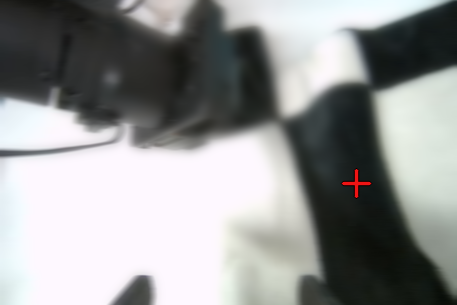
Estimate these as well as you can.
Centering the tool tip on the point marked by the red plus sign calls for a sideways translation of 9.0 centimeters to the right.
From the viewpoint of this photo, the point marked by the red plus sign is 15.6 centimeters away.
